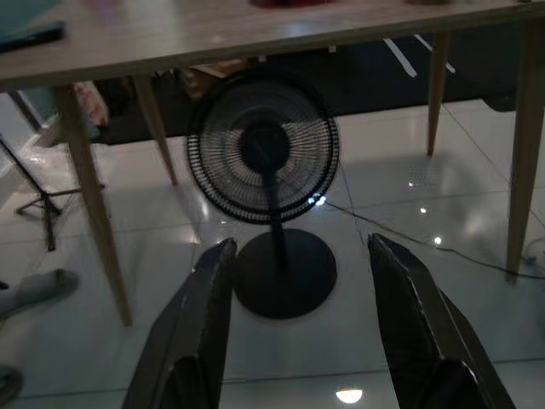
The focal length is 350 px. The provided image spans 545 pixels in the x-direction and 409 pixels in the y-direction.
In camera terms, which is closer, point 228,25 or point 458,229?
point 228,25

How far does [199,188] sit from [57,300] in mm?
709

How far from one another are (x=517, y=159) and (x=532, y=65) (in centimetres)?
20.3

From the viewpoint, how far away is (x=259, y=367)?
2.831ft

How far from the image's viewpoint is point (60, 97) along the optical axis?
2.089 feet

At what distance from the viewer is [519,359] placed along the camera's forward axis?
81.6 cm

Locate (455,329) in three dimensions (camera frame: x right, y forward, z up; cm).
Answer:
(3.6, 7.2, -2.5)

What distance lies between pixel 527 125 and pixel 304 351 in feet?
2.327

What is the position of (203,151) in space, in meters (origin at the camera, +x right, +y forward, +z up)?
(-0.156, 0.742, 0.115)

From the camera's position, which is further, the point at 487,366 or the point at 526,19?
the point at 526,19

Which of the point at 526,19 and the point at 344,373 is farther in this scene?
the point at 344,373

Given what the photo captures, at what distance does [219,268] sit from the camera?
8.8 centimetres

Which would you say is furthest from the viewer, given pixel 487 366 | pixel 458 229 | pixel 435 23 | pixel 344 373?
pixel 458 229

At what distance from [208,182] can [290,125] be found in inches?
8.53

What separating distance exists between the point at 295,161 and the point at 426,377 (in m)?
0.719

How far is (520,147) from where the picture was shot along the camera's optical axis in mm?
741

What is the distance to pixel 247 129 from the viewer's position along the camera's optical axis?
73.7cm

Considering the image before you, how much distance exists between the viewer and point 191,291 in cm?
8.4

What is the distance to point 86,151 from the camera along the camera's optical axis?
2.326 feet

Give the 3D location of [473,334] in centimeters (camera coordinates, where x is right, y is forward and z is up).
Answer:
(4.1, 7.3, -2.7)

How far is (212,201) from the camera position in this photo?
2.477ft

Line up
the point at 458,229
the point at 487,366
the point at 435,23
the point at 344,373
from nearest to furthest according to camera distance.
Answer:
the point at 487,366 → the point at 435,23 → the point at 344,373 → the point at 458,229
